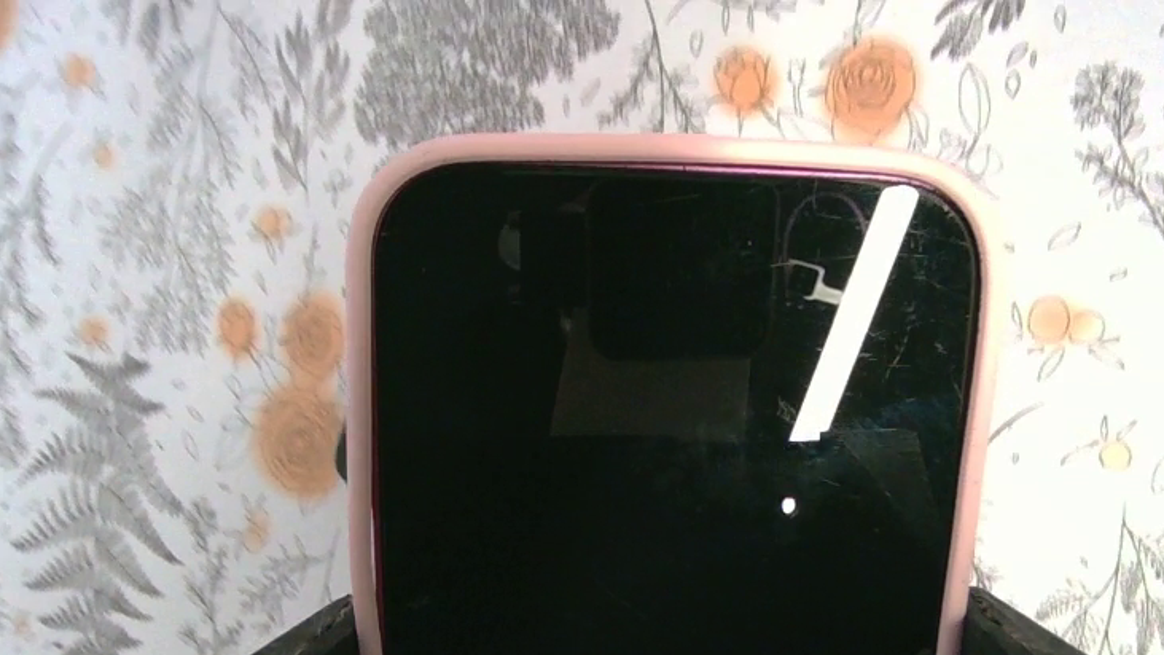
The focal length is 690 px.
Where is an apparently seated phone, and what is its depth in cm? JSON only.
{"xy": [674, 346], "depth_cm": 8.1}
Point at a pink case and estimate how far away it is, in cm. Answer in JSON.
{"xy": [523, 147], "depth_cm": 7.5}
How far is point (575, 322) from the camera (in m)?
0.08
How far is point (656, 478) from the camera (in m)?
0.08
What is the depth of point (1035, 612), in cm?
20.0
